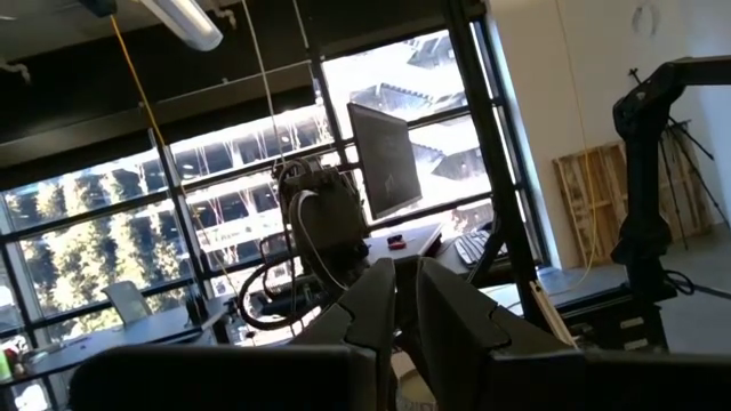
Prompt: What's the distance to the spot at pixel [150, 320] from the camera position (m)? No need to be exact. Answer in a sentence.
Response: I'd estimate 2.6 m.

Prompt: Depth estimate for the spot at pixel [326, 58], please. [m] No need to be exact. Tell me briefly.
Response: Looks like 3.4 m.

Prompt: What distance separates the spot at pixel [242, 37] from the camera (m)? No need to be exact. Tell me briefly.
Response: About 3.2 m from the camera.

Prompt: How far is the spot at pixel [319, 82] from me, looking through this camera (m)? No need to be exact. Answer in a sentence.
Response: That's 3.4 m.

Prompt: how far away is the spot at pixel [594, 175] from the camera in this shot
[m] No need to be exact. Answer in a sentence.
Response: I'd say 3.4 m.

